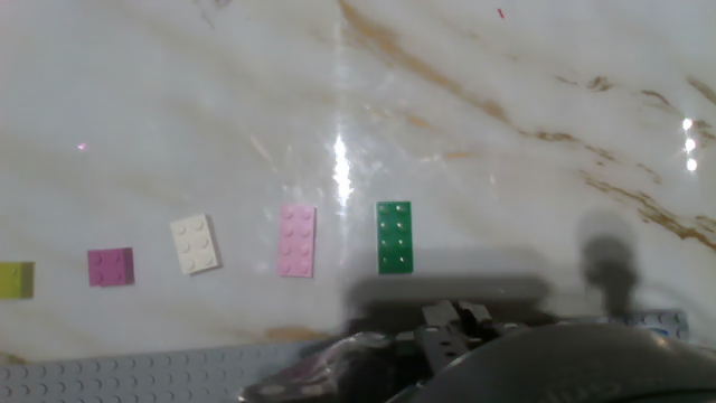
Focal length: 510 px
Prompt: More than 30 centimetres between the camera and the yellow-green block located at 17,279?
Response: no

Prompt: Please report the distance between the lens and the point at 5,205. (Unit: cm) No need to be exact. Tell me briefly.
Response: Estimated at 23 centimetres.

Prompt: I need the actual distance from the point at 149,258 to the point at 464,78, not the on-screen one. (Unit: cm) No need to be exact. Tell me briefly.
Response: My estimate is 17 centimetres.

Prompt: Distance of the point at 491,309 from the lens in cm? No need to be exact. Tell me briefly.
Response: Roughly 23 centimetres.

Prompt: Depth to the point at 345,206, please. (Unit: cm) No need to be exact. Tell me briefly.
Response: I'd say 23 centimetres.

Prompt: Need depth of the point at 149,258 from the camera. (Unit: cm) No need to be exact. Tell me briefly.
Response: The point at 149,258 sits about 23 centimetres away.

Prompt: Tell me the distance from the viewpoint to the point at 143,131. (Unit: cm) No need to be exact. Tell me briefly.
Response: Roughly 23 centimetres from the viewpoint.

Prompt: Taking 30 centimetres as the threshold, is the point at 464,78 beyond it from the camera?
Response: no

